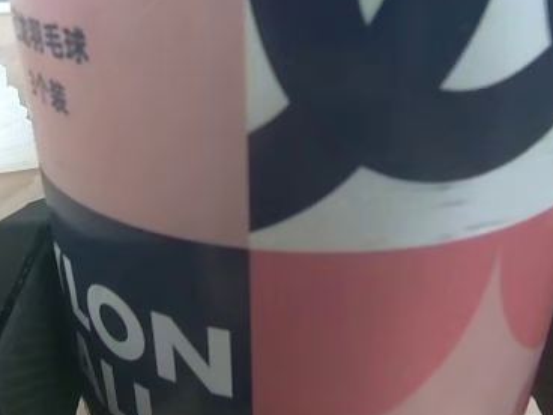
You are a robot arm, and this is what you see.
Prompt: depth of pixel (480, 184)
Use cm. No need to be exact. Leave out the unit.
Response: 5

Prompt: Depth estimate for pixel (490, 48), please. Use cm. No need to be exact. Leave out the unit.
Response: 5

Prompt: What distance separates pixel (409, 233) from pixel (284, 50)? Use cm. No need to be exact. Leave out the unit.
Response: 2

